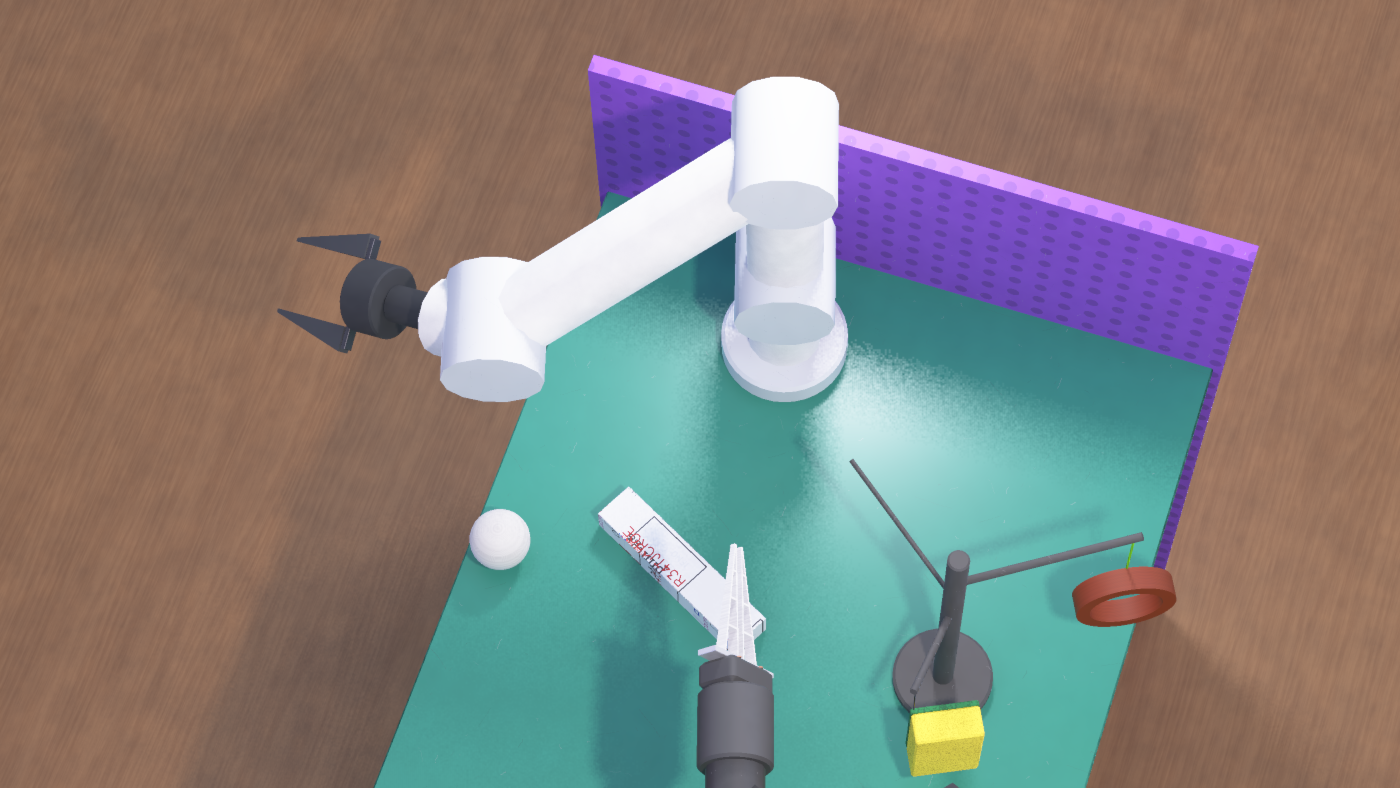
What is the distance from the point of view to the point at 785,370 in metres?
3.844

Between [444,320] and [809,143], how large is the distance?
0.444 m

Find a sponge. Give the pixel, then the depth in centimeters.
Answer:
[944,738], 351.8 centimeters

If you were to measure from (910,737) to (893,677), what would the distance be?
0.523ft

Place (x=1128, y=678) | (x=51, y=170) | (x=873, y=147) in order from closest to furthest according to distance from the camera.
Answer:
(x=873, y=147) → (x=1128, y=678) → (x=51, y=170)

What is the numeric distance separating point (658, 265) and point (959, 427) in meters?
0.505

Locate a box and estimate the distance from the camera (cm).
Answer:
[670,560], 375.3 cm

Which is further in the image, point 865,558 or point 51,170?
point 51,170

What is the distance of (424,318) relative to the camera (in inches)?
141.85

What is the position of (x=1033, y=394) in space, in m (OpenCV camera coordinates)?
(0.375, 0.001, 3.865)

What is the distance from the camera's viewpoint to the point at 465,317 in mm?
3559

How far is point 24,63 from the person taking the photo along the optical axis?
4.972 m

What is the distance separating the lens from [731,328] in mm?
3867

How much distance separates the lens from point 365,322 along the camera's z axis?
3.658 m

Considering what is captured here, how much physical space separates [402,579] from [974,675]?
3.788 feet

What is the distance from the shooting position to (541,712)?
372.0 cm

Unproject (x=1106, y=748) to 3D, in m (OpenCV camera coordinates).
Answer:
(0.534, 0.466, 4.516)

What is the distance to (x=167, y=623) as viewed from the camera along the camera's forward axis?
15.131ft

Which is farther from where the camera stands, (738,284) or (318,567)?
(318,567)
